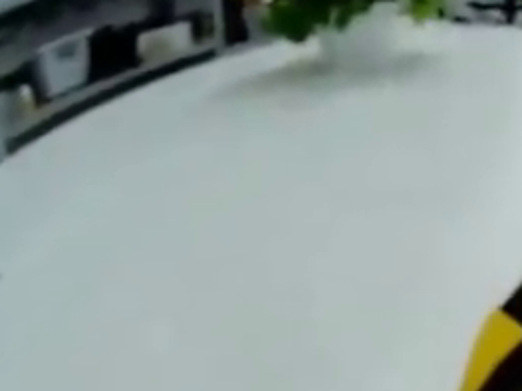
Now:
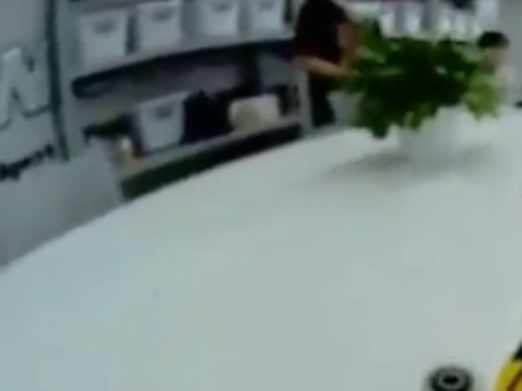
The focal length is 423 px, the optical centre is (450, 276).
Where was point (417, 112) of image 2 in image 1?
[346, 7]
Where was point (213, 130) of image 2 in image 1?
[120, 65]
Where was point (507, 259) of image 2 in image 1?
[488, 189]
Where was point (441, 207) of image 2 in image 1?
[378, 119]
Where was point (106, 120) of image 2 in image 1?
[8, 71]
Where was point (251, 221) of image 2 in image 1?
[125, 158]
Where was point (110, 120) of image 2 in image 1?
[12, 70]
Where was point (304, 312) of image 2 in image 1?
[168, 301]
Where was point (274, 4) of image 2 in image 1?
out of view
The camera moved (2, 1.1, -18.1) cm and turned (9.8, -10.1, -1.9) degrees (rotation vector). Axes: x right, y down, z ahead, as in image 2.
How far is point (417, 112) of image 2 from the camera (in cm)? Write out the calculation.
Same point in image 1: (346, 7)
Lens distortion: too large to triangulate
Depth ≈ 82.0 cm
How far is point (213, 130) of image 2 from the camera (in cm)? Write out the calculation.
Same point in image 1: (120, 65)
Lens distortion: too large to triangulate
Depth ≈ 199.8 cm
